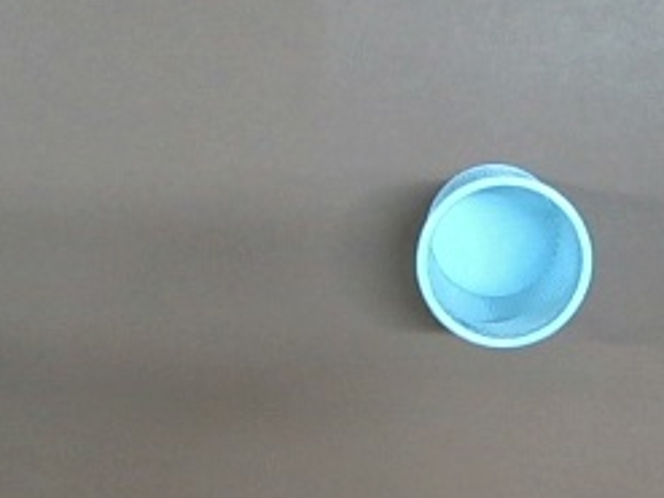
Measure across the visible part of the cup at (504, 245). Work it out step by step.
Physical size ≈ 9.5 cm
Endpoints: (504, 165), (504, 345)
Size in the image = 345 - 165 = 180 px
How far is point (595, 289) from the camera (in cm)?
63.4
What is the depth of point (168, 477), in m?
0.66
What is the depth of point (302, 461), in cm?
65.7
